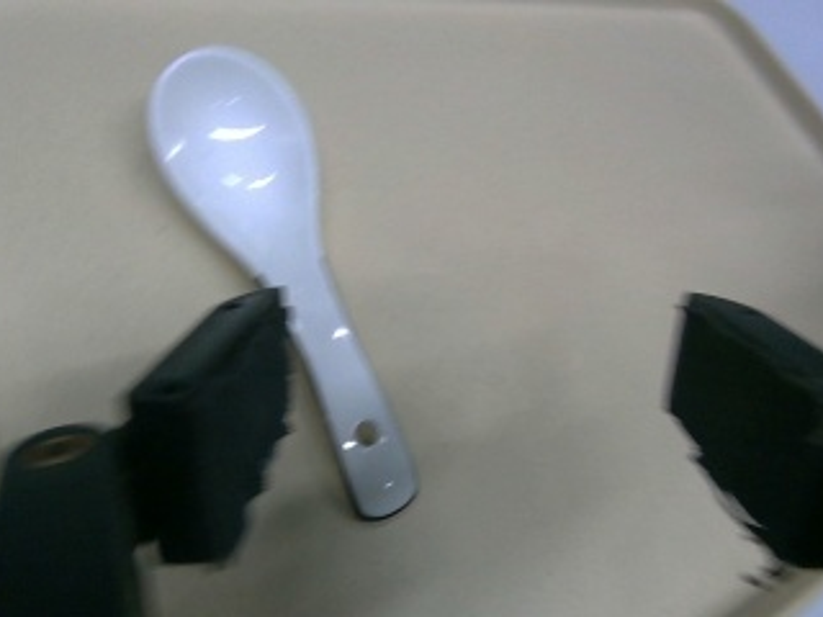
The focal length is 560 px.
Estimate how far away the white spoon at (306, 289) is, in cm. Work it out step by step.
Real span: about 13.7 cm
Opposite edges: (188, 52), (410, 496)
Span in pixels = sqrt((410 - 188)^2 + (496 - 52)^2) = 496 px
Distance from the camera = focal length * real span / span in pixels = 560 * 13.7 / 496 = 15.5 cm
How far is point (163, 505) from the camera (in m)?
0.069
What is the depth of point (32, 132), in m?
0.157
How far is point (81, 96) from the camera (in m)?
0.167
